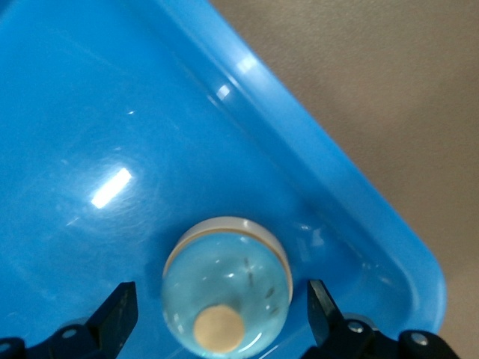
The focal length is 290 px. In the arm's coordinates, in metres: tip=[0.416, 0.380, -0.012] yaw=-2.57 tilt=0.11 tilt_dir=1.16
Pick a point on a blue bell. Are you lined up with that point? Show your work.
Blue bell: pixel (226, 295)
Spot straight below the gripper: (222, 286)
Offset right in the image ≈ 0.009 m
Offset up in the image ≈ 0.022 m (measured in the arm's xy plane; from this camera angle, the point appears below the landing spot)
Image right, in the arm's axes = (cos(yaw), sin(yaw)) = (cos(-2.57), sin(-2.57)) = (-0.841, -0.541)
Image up, in the arm's axes = (-sin(yaw), cos(yaw)) = (0.541, -0.841)
Move = offset right * image right + offset up * image up = 0.009 * (-0.841, -0.541) + 0.022 * (0.541, -0.841) = (0.004, -0.023) m
New position = tip + move = (0.416, 0.380) + (0.004, -0.023) = (0.420, 0.357) m
Length of the move = sqrt(0.004^2 + (-0.023)^2) = 0.023 m
Lined up (within 0.02 m)? 0.023 >= 0.02, so no
